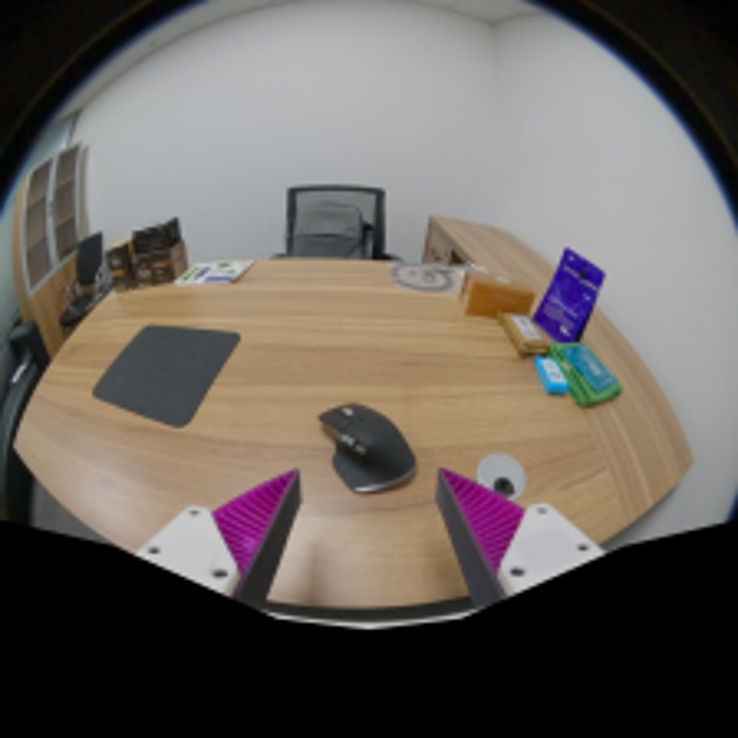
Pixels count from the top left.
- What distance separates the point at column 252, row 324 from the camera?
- 48.9 centimetres
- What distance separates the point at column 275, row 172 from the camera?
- 140.6 centimetres
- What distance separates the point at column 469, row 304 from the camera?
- 56.0 centimetres
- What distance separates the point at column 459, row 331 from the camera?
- 52.7 centimetres
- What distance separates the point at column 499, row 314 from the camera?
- 55.7 centimetres
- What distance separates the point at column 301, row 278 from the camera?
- 64.0 centimetres
